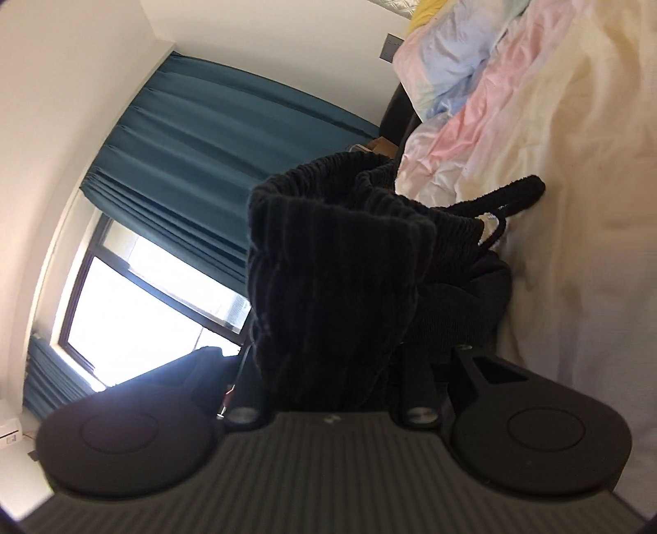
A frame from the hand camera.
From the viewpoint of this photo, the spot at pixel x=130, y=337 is 1.8 meters away.
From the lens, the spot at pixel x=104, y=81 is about 1.4 meters away.
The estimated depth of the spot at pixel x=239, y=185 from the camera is 1.7 meters.
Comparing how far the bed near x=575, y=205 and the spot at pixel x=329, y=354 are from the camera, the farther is the bed near x=575, y=205.
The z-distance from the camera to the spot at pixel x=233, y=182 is 1.7 meters.
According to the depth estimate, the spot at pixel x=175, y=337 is 1.8 meters from the camera.
